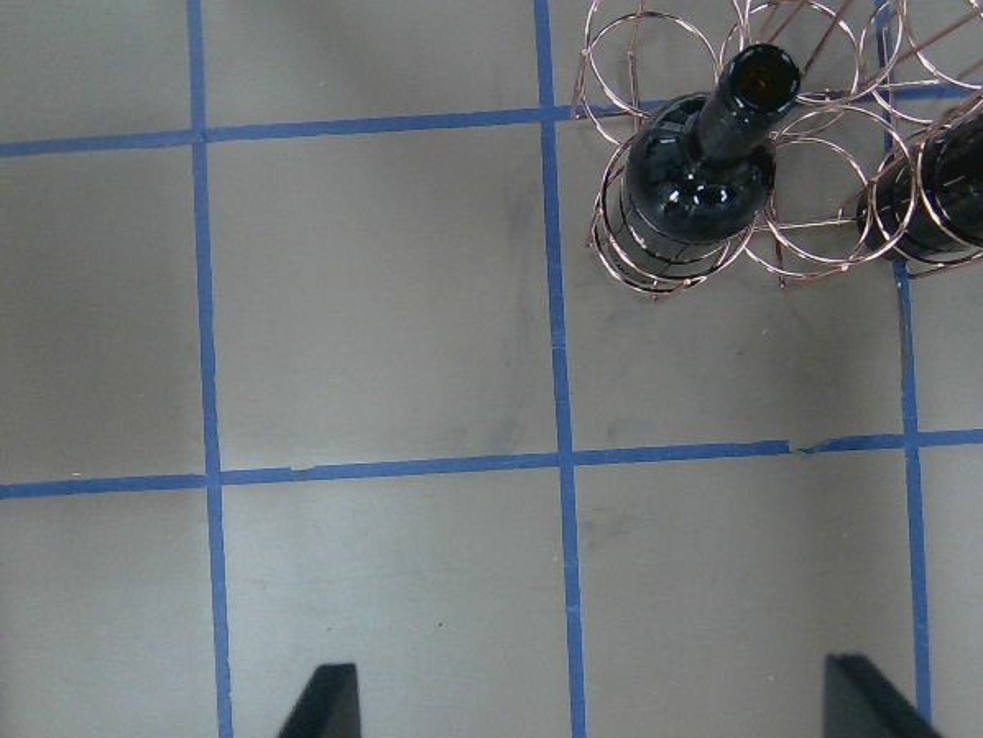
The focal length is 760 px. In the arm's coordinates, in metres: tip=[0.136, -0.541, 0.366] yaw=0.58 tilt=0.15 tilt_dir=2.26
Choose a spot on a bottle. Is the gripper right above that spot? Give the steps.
Bottle: at (699, 171)
Spot straight below the gripper: (559, 510)
Error right in the image ≈ 0.064 m
Error up in the image ≈ 0.169 m
Image right, in the arm's axes = (cos(yaw), sin(yaw)) = (cos(0.58), sin(0.58)) = (0.836, 0.548)
Image up, in the arm's axes = (-sin(yaw), cos(yaw)) = (-0.548, 0.836)
Move = error right × image right + error up × image up = 0.064 × (0.836, 0.548) + 0.169 × (-0.548, 0.836) = (-0.039, 0.176) m
Target = tip + move = (0.136, -0.541) + (-0.039, 0.176) = (0.097, -0.365) m
Length of the move = √((-0.039)² + 0.176²) = 0.180 m
Lined up (within 0.02 m)? 0.180 ≥ 0.02, so no
